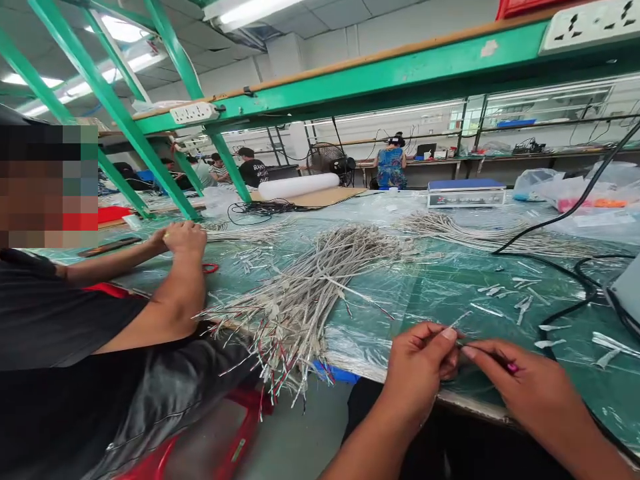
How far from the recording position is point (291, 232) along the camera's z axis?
0.816 meters

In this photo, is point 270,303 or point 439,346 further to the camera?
point 270,303

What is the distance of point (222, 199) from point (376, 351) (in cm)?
122.8

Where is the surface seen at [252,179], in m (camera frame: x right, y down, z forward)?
(-1.035, -1.287, 3.576)

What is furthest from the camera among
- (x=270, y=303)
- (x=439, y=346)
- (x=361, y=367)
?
(x=270, y=303)

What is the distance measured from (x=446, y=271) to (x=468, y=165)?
349.3 centimetres

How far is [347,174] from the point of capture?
169.7 centimetres

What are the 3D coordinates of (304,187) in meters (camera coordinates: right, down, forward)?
(-0.084, -0.436, 1.350)

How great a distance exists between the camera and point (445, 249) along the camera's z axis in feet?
1.734

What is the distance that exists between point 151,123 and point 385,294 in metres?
1.056

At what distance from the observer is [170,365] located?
50.6 centimetres

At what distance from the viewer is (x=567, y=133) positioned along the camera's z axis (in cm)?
203.5

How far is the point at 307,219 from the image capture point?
3.109ft

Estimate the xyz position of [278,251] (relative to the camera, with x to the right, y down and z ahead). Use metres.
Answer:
(-0.121, 0.046, 0.673)

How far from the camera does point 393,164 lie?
2.440 meters

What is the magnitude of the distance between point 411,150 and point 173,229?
3209mm

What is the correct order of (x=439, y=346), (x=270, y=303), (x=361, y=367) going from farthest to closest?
1. (x=270, y=303)
2. (x=361, y=367)
3. (x=439, y=346)

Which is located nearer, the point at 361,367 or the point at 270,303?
the point at 361,367

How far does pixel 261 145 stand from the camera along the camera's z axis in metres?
4.196

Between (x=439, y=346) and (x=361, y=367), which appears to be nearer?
(x=439, y=346)

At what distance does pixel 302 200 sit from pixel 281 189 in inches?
5.89

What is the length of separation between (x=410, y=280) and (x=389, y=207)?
0.610 metres

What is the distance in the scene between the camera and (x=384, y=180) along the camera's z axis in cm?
260.5
